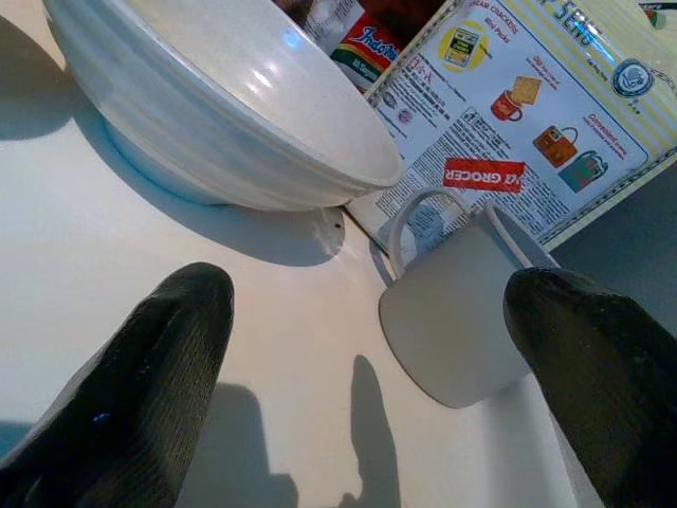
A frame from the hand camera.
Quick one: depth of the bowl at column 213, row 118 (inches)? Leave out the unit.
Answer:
4.6
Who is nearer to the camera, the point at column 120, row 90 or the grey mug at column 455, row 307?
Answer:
point at column 120, row 90
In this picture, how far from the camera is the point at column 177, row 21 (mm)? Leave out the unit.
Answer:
213
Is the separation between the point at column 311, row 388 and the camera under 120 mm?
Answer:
No
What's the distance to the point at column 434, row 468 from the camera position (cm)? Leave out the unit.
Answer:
17.7
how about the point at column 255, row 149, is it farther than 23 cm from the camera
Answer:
No
